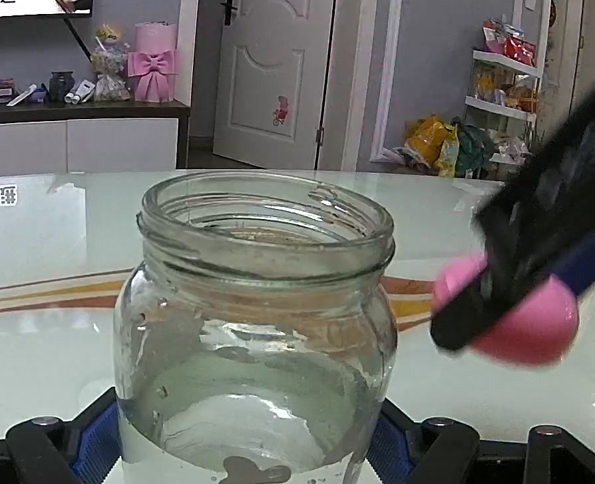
Q: Looking from the camera, how much further away is the spot at pixel (32, 132) than the spot at pixel (65, 293)? Use m.
A: 1.11 m farther.
Q: Depth comparison between the spot at pixel (363, 109) and the spot at pixel (144, 116): which is farther?
A: The spot at pixel (363, 109) sits farther back.
Q: whats closer to the camera the spot at pixel (113, 158) or the spot at pixel (311, 24)
A: It looks like the spot at pixel (113, 158) is nearer.
Q: how far away is the spot at pixel (65, 293) from the spot at pixel (144, 116)
Use m.
A: Close to 1.35 m.
